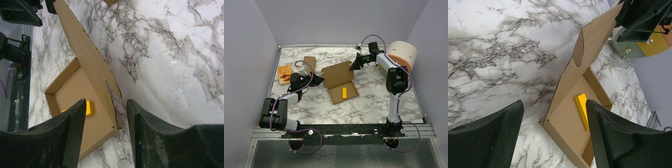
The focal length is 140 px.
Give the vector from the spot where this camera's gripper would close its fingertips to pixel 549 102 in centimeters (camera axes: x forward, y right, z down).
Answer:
(13.1, -1.8, 1.6)

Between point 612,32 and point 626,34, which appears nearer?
point 626,34

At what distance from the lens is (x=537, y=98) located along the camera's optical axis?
0.265 m

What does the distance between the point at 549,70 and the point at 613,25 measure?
165mm

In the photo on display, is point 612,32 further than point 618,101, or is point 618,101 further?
point 612,32

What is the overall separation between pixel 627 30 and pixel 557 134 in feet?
0.797

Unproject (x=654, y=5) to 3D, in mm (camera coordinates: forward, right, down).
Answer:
(259, 178, -153)

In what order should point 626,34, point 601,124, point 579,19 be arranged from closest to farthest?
point 601,124
point 626,34
point 579,19

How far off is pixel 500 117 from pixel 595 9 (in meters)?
0.639

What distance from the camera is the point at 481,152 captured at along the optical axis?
68 mm

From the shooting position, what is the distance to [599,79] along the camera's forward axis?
0.447 meters

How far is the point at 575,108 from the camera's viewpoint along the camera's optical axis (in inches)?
12.91

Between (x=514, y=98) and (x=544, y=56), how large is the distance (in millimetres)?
122

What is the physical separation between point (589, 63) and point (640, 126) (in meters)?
0.237

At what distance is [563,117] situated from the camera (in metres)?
0.295

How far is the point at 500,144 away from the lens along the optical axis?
9.0 cm

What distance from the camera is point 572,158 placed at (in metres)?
0.268

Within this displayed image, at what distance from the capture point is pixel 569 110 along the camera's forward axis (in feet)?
1.034

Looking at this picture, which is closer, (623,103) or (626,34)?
(626,34)

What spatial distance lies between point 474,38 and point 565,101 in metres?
0.208

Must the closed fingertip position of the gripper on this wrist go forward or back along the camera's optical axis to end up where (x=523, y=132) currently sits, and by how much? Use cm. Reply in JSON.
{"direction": "forward", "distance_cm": 7.9}

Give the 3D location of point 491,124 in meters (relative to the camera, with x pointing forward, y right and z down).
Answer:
(0.082, -0.042, 0.023)

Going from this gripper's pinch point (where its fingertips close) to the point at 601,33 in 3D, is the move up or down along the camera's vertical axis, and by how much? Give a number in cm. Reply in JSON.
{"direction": "up", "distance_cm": 10.3}

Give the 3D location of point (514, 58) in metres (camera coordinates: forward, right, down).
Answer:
(0.254, -0.086, -0.051)

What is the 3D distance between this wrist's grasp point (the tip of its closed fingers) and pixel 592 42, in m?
0.113

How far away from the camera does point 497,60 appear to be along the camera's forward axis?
0.231m

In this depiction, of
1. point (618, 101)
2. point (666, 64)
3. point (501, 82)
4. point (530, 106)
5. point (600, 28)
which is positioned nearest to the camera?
point (600, 28)
